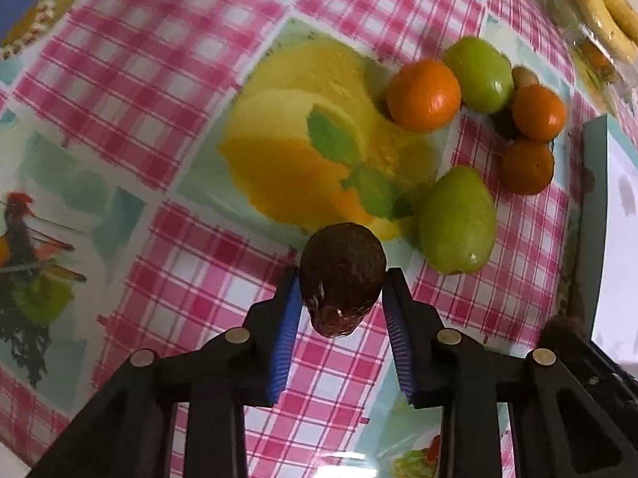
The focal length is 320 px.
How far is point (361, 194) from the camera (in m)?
0.155
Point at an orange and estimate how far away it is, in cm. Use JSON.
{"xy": [424, 93], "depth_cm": 14.3}
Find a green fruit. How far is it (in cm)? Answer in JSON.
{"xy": [456, 223], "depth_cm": 13.2}
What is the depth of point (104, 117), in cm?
12.1
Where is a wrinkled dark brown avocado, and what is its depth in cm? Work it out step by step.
Position in the image: (343, 258)
Endpoints: (299, 279), (383, 279)
Size in the image = 383 − 299 = 84 px
True size ≈ 2.9 cm
Distance = focal length × true size / size in the image = 320 × 2.9 / 84 = 11.0 cm
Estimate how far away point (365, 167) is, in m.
0.159
